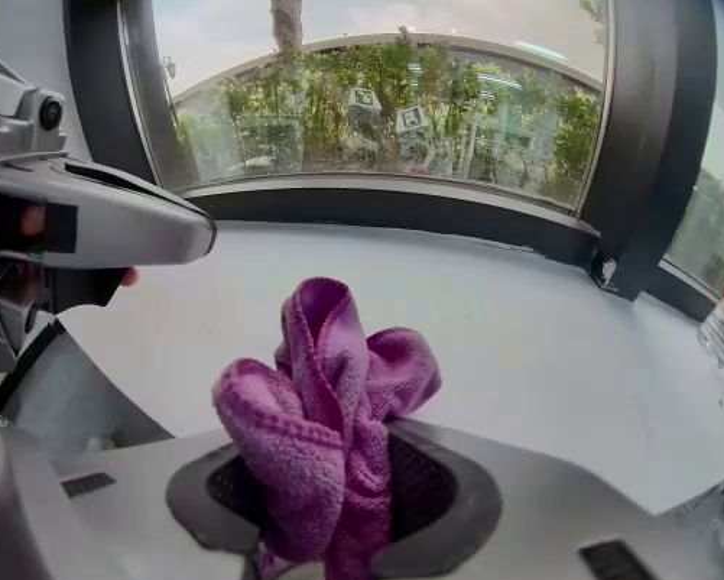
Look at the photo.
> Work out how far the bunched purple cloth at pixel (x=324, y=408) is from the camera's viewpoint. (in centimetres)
I'd estimate 6.9 centimetres.
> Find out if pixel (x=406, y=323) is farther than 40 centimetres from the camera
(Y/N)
N
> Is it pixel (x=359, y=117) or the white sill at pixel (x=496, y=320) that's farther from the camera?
Pixel (x=359, y=117), it's more distant.
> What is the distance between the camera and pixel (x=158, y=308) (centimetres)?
The depth is 18.2 centimetres.
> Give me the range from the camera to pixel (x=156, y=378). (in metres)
I'd say 0.126 metres.
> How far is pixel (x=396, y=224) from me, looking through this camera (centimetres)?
Close to 28.3 centimetres.
